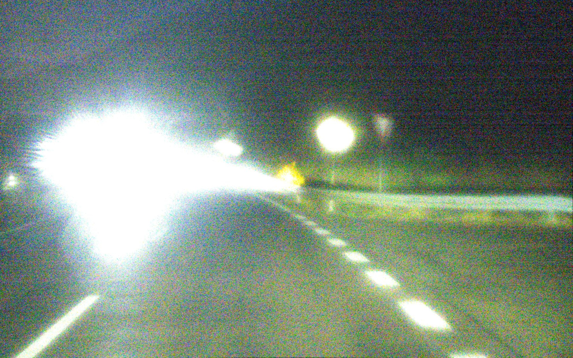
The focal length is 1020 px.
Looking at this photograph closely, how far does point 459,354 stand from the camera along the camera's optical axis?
327 inches

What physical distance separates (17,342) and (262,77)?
2866 centimetres

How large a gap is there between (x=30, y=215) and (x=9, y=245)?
11195 mm

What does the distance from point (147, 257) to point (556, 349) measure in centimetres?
900

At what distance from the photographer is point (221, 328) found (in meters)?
9.33

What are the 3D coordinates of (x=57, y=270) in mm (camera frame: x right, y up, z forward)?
(-3132, -1306, 14120)

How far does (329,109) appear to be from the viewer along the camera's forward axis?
121 ft

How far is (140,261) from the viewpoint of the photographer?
15338 millimetres

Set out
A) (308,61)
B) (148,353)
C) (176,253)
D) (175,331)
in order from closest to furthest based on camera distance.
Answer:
(148,353), (175,331), (176,253), (308,61)

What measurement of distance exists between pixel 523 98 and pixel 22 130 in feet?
56.2

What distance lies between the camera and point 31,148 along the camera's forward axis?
107ft

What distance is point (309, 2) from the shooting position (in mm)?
36223

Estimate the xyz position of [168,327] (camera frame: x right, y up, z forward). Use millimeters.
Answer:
(-1077, -1406, 9498)

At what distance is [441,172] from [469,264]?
23803 mm

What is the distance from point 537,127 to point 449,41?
16.4ft

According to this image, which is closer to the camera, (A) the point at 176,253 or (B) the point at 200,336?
(B) the point at 200,336

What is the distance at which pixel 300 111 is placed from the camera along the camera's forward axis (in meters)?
36.8

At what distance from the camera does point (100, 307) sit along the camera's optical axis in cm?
1076

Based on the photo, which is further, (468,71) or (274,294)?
(468,71)

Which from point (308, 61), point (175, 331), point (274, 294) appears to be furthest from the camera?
point (308, 61)

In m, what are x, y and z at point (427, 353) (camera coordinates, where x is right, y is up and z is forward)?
(1.15, -1.42, 8.22)

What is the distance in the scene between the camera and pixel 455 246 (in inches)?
733

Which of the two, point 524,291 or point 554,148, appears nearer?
point 524,291
